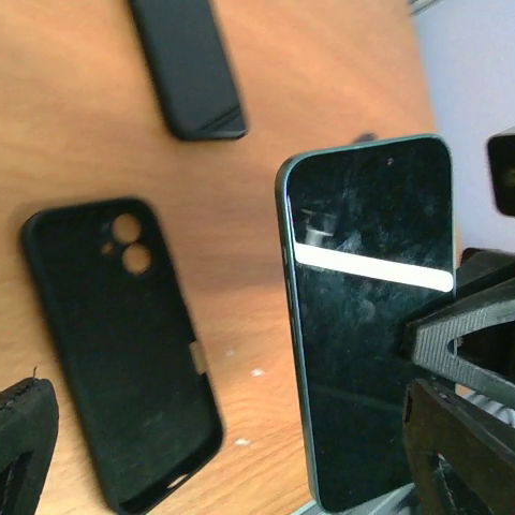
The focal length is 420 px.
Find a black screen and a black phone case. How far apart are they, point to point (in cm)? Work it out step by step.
Black screen: pixel (370, 311), depth ≈ 15.6 cm
Black phone case: pixel (118, 355), depth ≈ 21.2 cm
Offset across the image ≈ 11.3 cm
Depth offset = 21.2 − 15.6 = 5.6 cm
Total distance = √(offset across the image² + depth offset²) = √(11.3² + 5.6²) = 12.6 cm
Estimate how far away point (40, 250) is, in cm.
19.5
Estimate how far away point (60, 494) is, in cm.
18.2
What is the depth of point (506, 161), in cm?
19.4
